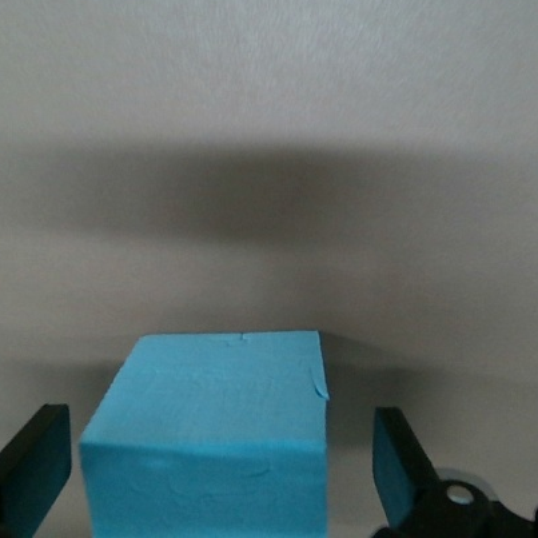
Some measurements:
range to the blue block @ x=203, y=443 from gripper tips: 1.6 in.
